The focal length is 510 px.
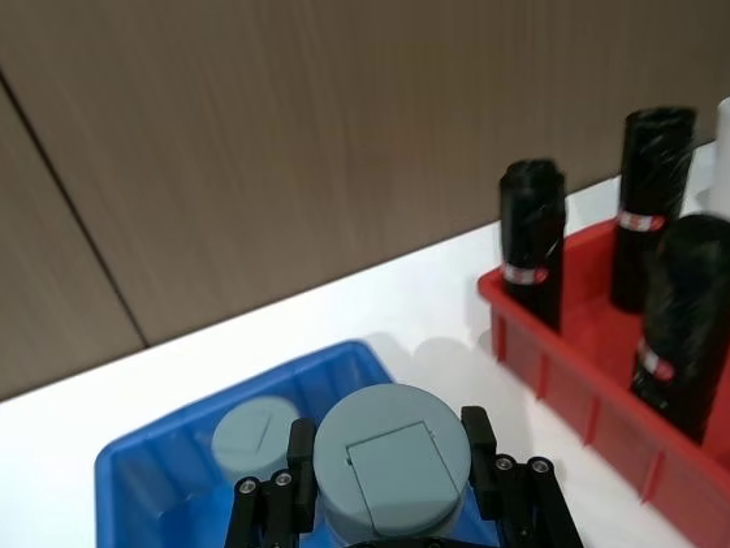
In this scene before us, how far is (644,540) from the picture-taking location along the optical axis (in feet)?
0.943

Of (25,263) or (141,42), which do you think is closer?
(141,42)

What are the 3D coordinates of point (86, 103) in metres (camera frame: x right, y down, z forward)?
(-0.210, -0.128, 0.382)

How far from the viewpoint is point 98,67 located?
37.4 centimetres

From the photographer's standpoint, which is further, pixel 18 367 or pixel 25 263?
pixel 18 367

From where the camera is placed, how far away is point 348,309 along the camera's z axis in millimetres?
505

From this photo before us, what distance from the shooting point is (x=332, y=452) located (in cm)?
16.8

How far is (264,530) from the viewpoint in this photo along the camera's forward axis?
6.11 inches

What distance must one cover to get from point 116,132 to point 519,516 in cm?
39.2

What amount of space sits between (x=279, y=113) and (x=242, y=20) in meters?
0.078

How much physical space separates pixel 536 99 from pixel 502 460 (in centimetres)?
46.4

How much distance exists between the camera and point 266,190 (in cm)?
47.0

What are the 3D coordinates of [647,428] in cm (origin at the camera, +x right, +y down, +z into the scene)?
(14.7, 8.1, 26.5)

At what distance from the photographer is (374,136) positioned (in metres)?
0.484

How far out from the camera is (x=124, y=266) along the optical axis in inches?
17.89

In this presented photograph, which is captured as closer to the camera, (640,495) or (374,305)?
(640,495)

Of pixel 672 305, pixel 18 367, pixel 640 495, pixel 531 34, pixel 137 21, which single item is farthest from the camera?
pixel 531 34

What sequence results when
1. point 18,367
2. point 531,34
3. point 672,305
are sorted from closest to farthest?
point 672,305, point 18,367, point 531,34

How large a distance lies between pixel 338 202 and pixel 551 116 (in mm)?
254

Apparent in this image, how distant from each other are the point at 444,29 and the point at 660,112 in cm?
20.2

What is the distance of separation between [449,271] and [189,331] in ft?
0.884

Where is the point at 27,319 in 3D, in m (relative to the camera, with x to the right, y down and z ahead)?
(-0.292, 0.039, 0.444)

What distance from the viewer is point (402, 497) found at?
159 millimetres
